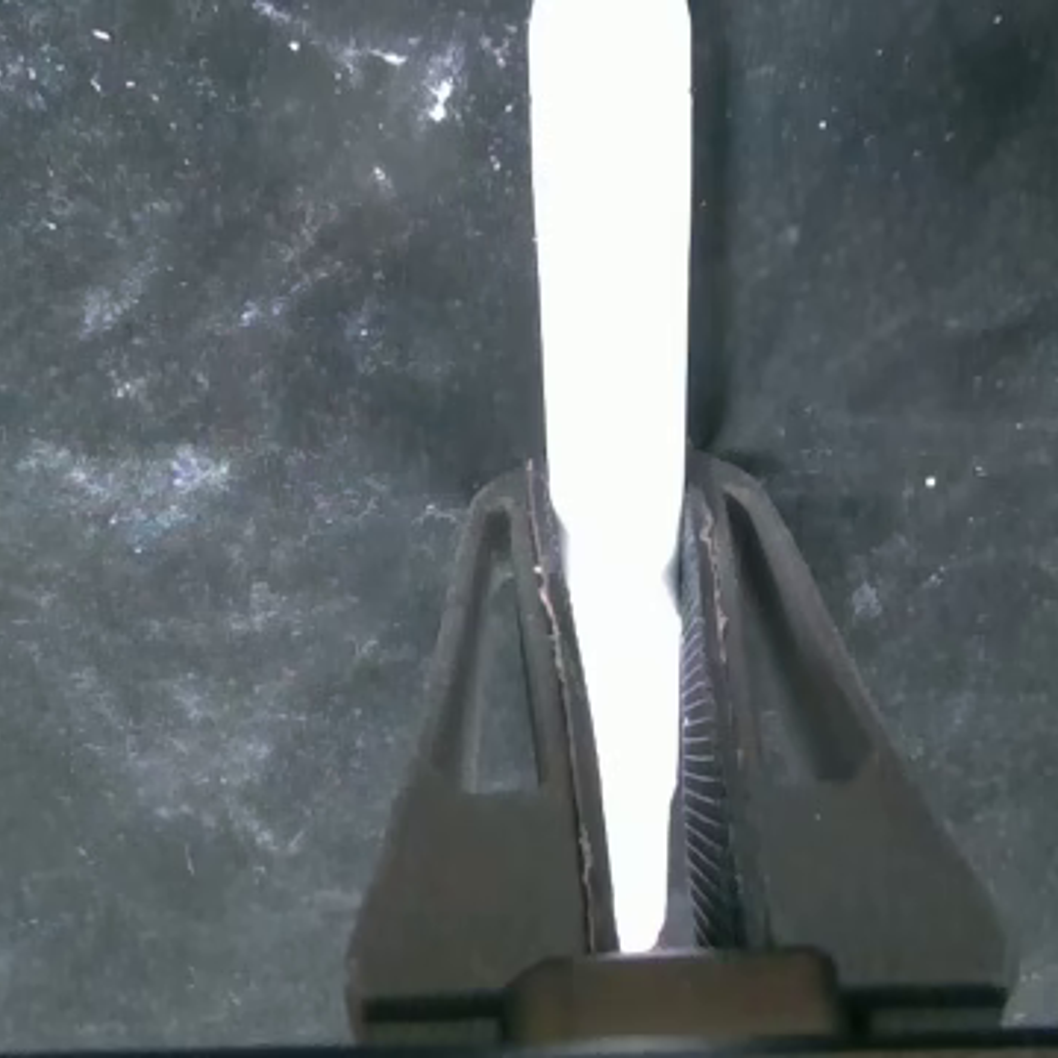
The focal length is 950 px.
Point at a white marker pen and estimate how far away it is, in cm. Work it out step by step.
Pixel: (609, 239)
Endpoints: (551, 476), (683, 476)
Size in the image = 683 - 551 = 132 px
Actual size ~ 1.4 cm
Distance = focal length * actual size / size in the image = 950 * 1.4 / 132 = 10.1 cm
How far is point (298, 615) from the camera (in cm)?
12.6
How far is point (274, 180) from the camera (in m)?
0.101
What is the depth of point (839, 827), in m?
0.072
